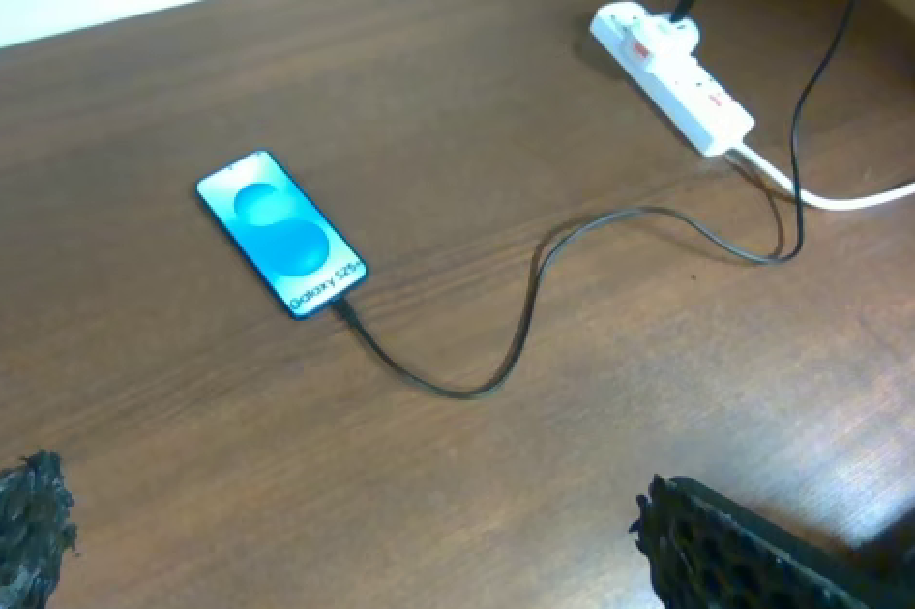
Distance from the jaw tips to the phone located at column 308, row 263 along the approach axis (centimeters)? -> 39.8 cm
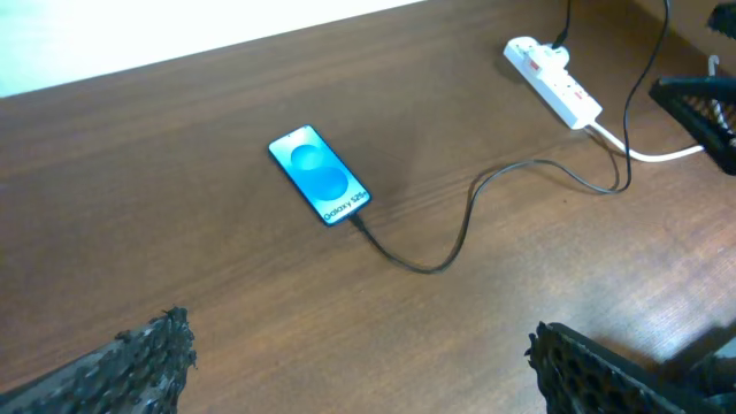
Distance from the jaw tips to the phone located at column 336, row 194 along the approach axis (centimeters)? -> 39.8 cm
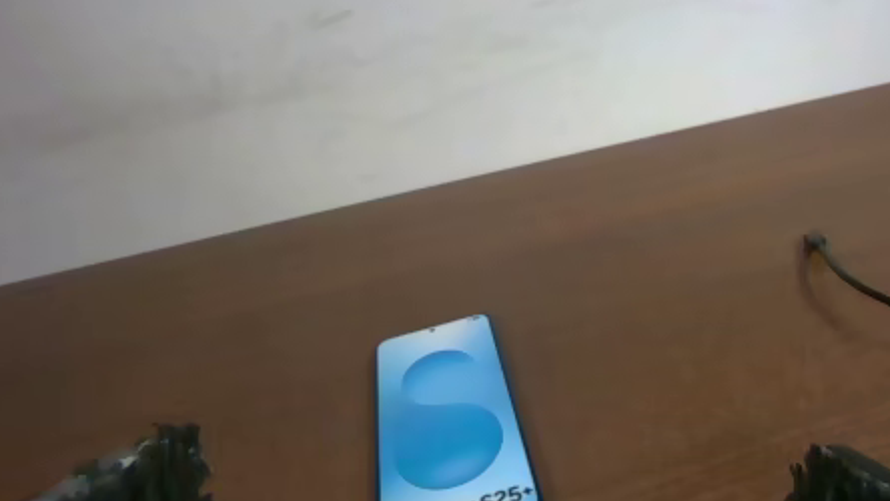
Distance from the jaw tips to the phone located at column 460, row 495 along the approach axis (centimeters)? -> 14.7 cm
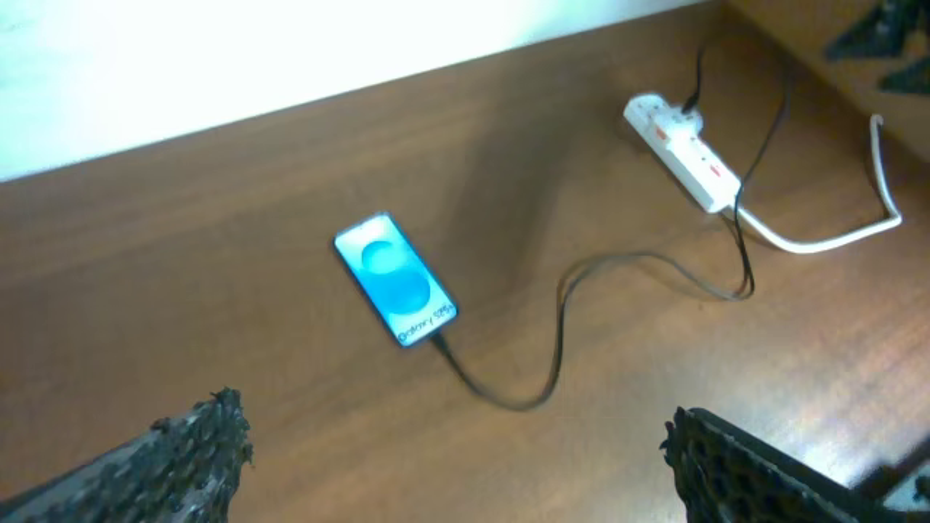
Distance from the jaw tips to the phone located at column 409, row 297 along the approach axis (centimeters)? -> 38.4 cm
